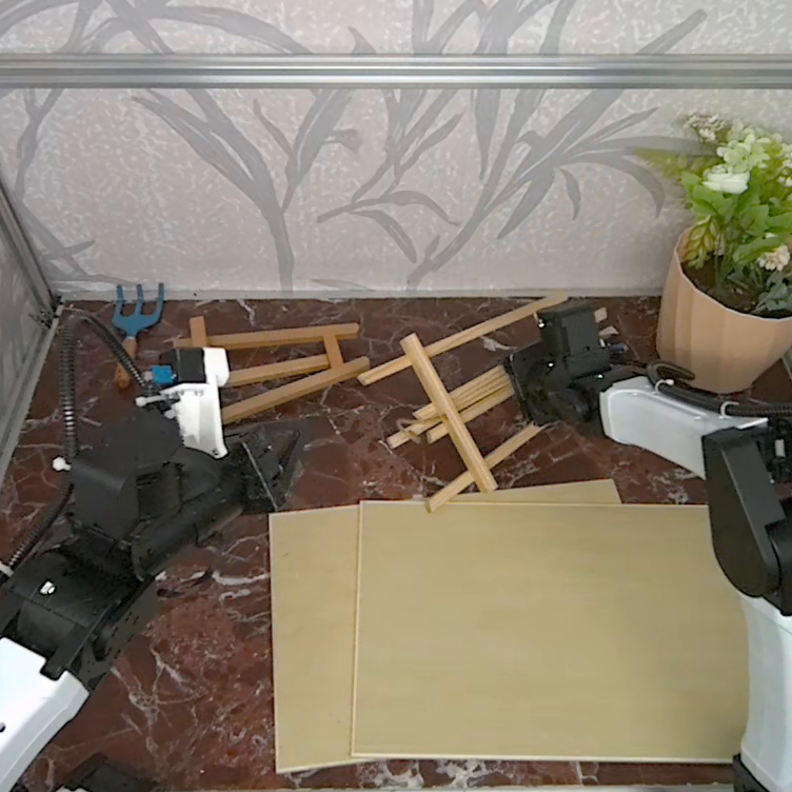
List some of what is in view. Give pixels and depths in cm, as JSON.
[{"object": "potted plant with flowers", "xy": [746, 279], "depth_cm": 105.4}]
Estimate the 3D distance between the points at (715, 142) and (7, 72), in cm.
88.4
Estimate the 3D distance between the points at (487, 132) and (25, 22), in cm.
59.1
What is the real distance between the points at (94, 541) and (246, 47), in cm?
67.0
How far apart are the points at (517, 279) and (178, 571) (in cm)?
69.0
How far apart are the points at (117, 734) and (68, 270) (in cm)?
71.2
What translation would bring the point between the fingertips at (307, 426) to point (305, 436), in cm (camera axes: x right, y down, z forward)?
0.0, 0.8, -1.3
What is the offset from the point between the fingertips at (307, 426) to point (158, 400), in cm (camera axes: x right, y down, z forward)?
-10.6, -2.7, -9.7
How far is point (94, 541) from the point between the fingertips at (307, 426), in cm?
22.4
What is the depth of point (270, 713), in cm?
83.2
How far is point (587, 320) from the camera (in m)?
0.853
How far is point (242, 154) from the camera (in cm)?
107.4
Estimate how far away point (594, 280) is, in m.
1.258
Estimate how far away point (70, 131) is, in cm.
104.2
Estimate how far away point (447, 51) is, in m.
0.967
